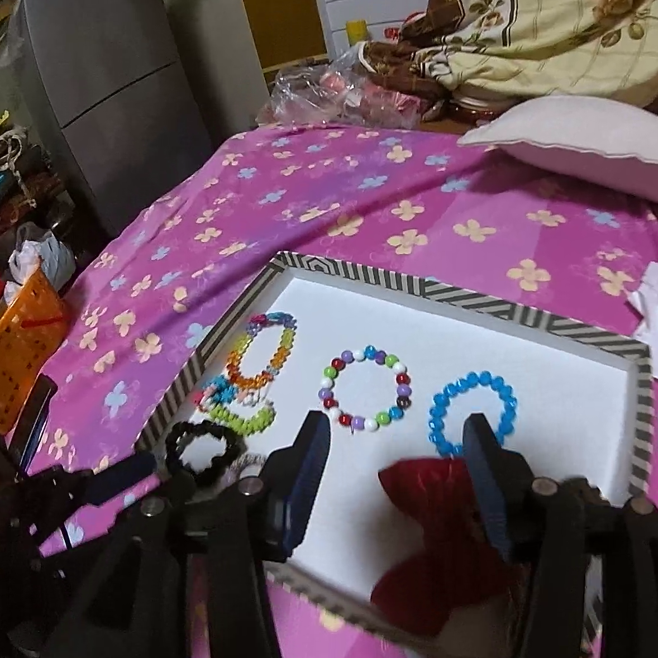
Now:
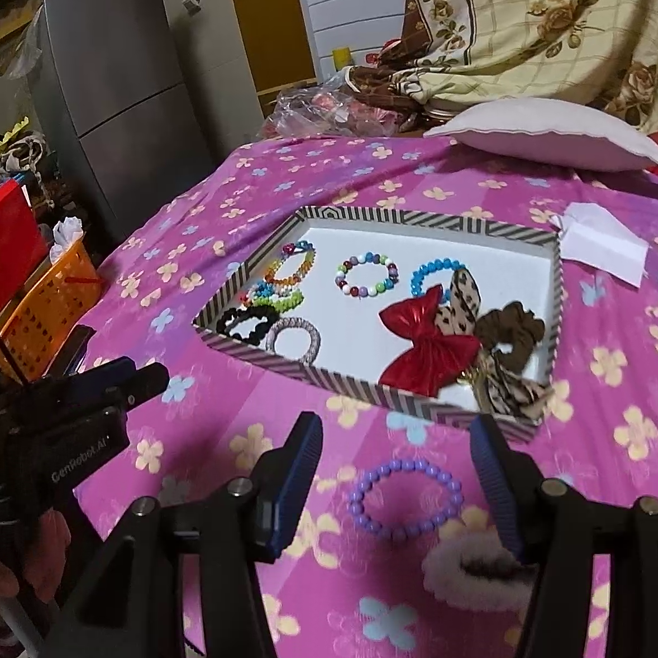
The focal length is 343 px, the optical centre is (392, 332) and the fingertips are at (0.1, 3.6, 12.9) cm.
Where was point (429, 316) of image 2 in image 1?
[452, 493]
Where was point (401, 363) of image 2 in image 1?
[404, 577]
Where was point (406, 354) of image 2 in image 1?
[413, 562]
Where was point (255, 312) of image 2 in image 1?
[212, 429]
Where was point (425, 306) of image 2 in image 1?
[447, 474]
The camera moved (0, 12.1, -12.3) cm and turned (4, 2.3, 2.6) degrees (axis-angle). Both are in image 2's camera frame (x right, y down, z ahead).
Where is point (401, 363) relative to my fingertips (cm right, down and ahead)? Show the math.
In image 1: (404, 577)
Lens distortion: too large to triangulate
Depth: about 27.0 cm
Right of the camera = (x - centre x) * depth / focal length = (401 - 392) * 27.0 / 343 = 0.7 cm
Down from the camera = (y - centre y) * depth / focal length = (363 - 332) * 27.0 / 343 = 2.4 cm
From the fingertips = (right, down, depth) - fingertips = (0.7, 2.4, 27.0) - (0.1, 3.6, 12.9) = (0.6, -1.2, 14.1) cm
If I closed now, would that point be between the fingertips? no
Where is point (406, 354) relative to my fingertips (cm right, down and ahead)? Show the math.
In image 1: (413, 562)
Lens distortion: too large to triangulate
Depth: about 27.3 cm
Right of the camera = (x - centre x) * depth / focal length = (406 - 392) * 27.3 / 343 = 1.1 cm
Down from the camera = (y - centre y) * depth / focal length = (354 - 332) * 27.3 / 343 = 1.8 cm
From the fingertips = (right, down, depth) - fingertips = (1.1, 1.8, 27.3) - (0.1, 3.6, 12.9) = (1.0, -1.8, 14.4) cm
If I closed now, would that point be between the fingertips? no
